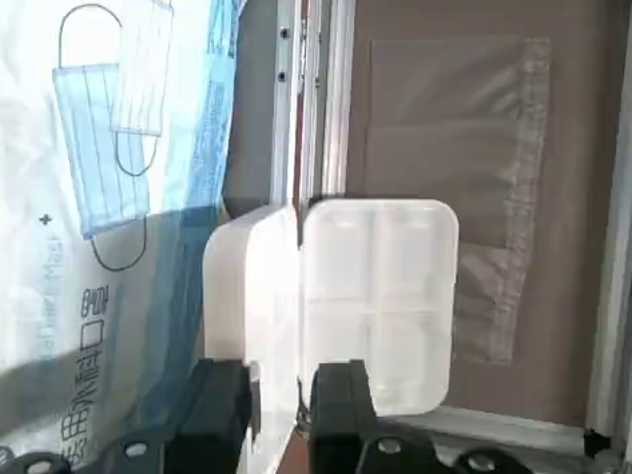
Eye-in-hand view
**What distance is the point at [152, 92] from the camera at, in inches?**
The point at [152, 92] sits about 7 in away.

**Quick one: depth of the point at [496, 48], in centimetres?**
25 cm, roughly.

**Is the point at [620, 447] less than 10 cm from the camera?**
No.

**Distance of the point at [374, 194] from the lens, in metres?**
Roughly 0.27 m from the viewpoint.

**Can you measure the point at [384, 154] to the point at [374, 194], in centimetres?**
My estimate is 2 cm.

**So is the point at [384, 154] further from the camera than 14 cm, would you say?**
Yes.

